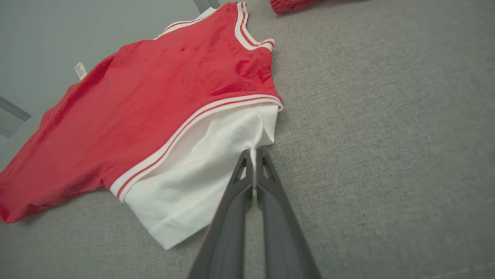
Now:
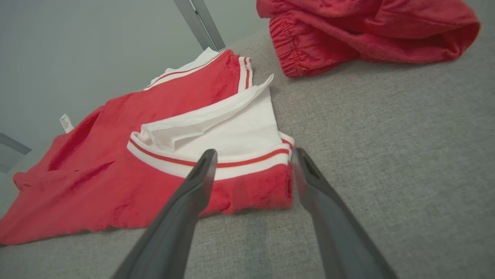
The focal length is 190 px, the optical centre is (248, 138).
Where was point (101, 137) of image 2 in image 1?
[117, 74]
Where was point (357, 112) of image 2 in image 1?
[324, 28]
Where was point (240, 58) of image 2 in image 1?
[238, 4]
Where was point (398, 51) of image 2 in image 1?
out of view
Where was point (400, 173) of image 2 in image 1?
[348, 57]
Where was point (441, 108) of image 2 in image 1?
[383, 19]
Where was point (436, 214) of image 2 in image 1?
[368, 74]
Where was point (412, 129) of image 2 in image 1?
[360, 33]
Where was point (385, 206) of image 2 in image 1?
[336, 75]
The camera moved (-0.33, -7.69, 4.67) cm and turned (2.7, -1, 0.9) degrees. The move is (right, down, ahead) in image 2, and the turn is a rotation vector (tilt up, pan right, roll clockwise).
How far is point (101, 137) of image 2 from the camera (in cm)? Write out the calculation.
Match in image 1: (117, 74)
Lens distortion: small
Corrected for the turn = (117, 74) rotated by (-2.7, 1, -0.9) degrees = (123, 86)
Shift in y = 86 - 137 = -51 px
Pixels from centre = 86 - 138 = -52 px
Depth = (focal length * move down - pixels from centre * move ahead) / shift = (190 * (-7.69) - (-52) * 4.67) / (-51) = (-1461.1 - (-242.84)) / (-51) = -1218.26 / (-51) = 23.9 cm
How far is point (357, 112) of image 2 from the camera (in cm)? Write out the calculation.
Match in image 1: (324, 28)
Lens distortion: small
Corrected for the turn = (324, 28) rotated by (-2.7, 1, -0.9) degrees = (324, 38)
Shift in y = 38 - 112 = -74 px
Pixels from centre = 38 - 138 = -100 px
Depth = (focal length * move down - pixels from centre * move ahead) / shift = (190 * (-7.69) - (-100) * 4.67) / (-74) = (-1461.1 - (-467)) / (-74) = -994.1 / (-74) = 13.4 cm
